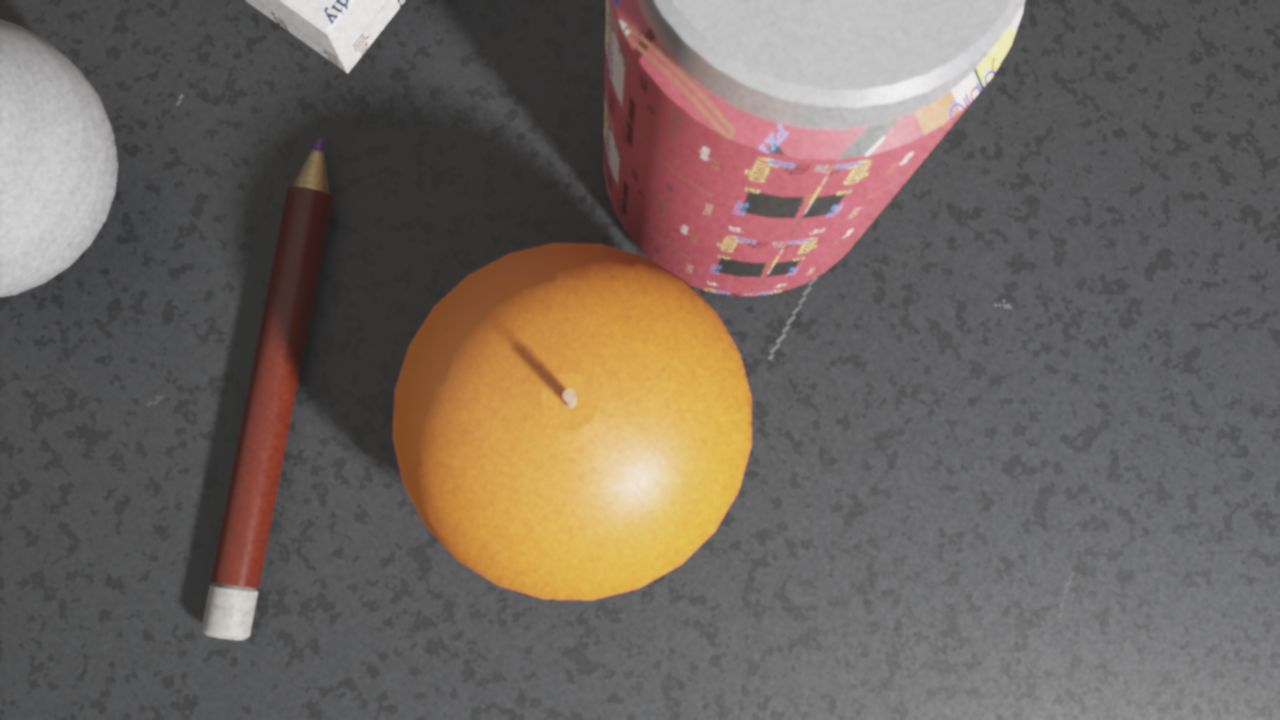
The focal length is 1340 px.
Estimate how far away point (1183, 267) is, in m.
0.352
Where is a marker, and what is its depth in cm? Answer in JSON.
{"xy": [269, 403], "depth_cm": 32.8}
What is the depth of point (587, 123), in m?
0.353
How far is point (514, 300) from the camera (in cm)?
27.6
